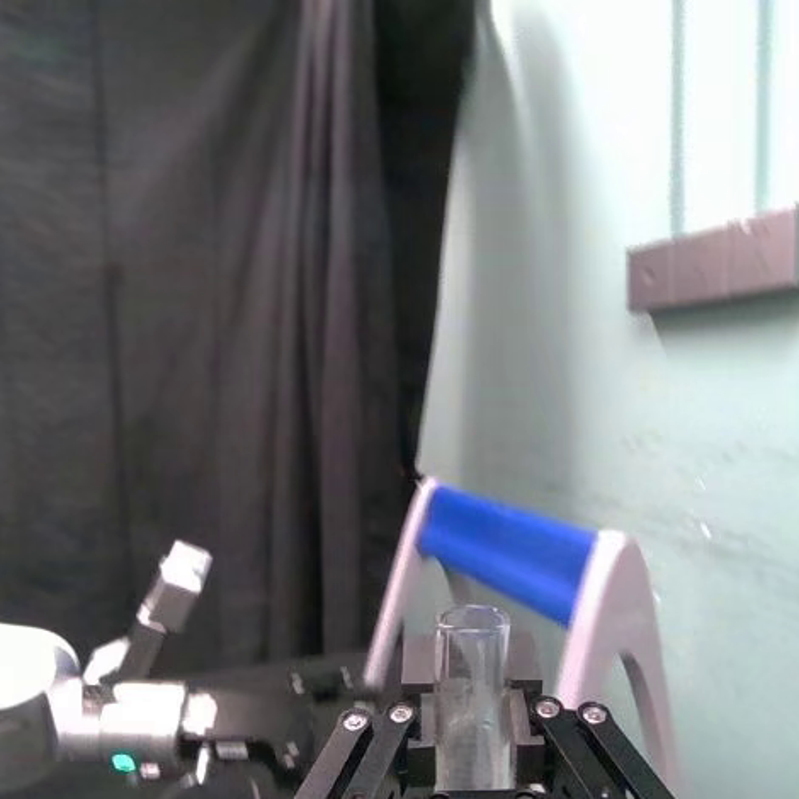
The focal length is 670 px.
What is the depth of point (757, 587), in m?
0.778
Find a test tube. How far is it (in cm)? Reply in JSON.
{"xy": [473, 633], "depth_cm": 15.3}
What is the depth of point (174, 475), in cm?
128.8
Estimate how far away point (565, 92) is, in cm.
111.4
